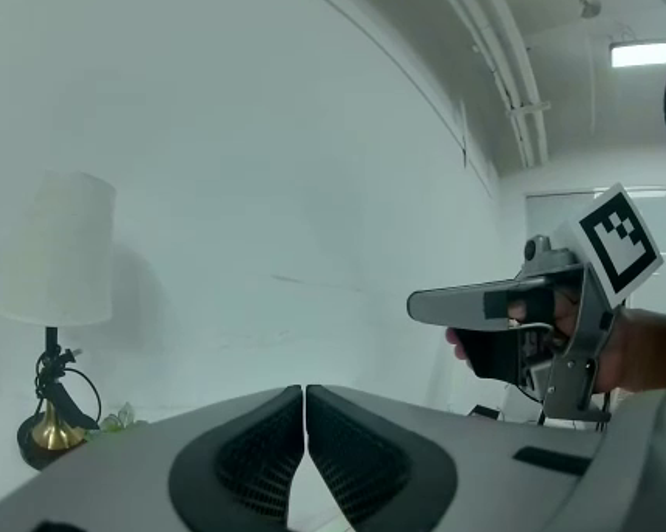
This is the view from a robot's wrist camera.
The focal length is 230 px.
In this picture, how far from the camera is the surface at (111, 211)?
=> 21.0 centimeters
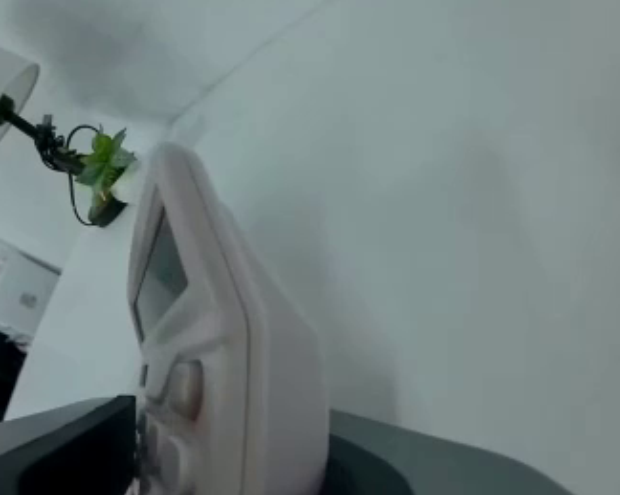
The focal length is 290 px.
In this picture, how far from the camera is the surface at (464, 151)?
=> 14.1 centimeters
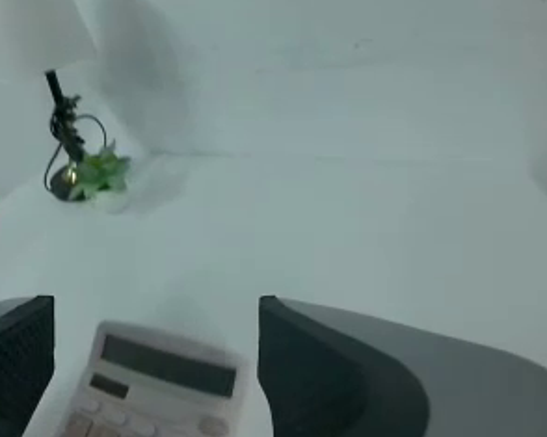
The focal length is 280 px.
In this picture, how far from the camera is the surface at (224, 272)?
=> 30.8 centimeters
